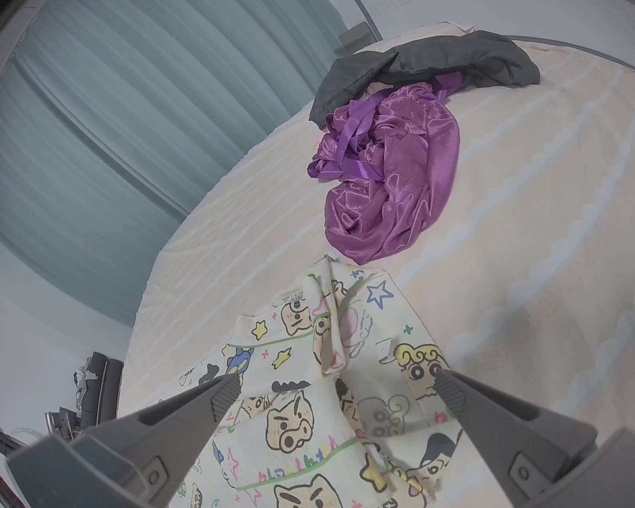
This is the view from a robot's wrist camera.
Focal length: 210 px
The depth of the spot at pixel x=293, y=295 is 23.8 cm.
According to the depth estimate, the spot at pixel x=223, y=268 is 40.1 cm from the camera.
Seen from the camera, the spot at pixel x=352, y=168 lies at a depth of 23.4 cm.
